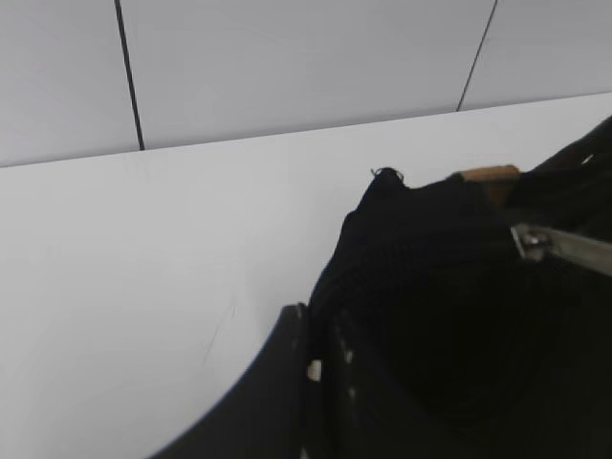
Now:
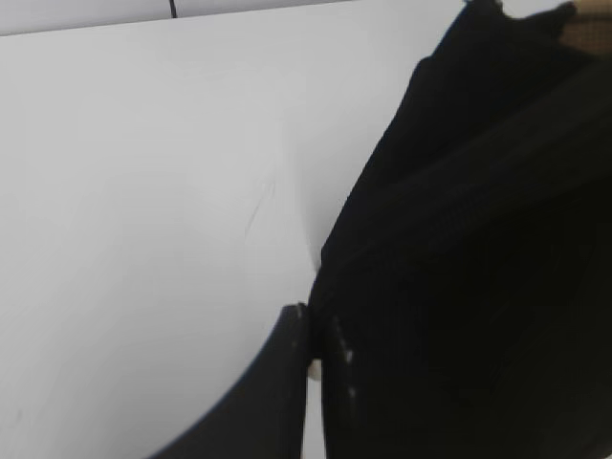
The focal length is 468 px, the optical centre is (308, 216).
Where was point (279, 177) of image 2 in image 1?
[231, 295]
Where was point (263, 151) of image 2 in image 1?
[216, 270]
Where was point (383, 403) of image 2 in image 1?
on the gripper
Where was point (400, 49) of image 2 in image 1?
[341, 170]
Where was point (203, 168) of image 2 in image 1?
[157, 290]
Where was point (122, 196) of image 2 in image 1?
[75, 323]
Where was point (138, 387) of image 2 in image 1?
out of view
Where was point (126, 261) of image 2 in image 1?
[75, 392]
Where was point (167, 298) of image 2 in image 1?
[116, 430]
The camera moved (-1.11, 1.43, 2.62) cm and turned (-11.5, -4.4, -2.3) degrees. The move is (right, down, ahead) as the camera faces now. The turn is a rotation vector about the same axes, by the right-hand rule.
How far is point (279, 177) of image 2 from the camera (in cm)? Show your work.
Match in image 1: (231, 295)
Lens distortion: small
Corrected for the turn = (231, 295) rotated by (11.5, 4.4, 2.3) degrees = (267, 198)
Disparity in y = 198 - 177 = 21 px
Pixels from centre = 198 - 216 = -18 px
Depth = (focal length * move down - pixels from centre * move ahead) / disparity = (468 * 1.43 - (-18) * 2.62) / 21 = (669.24 - (-47.16)) / 21 = 716.4 / 21 = 34.1 cm
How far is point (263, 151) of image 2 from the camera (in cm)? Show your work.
Match in image 1: (216, 270)
Lens distortion: small
Corrected for the turn = (216, 270) rotated by (11.5, 4.4, 2.3) degrees = (253, 173)
Disparity in y = 173 - 151 = 22 px
Pixels from centre = 173 - 216 = -43 px
Depth = (focal length * move down - pixels from centre * move ahead) / disparity = (468 * 1.43 - (-43) * 2.62) / 22 = (669.24 - (-112.66)) / 22 = 781.9 / 22 = 35.5 cm
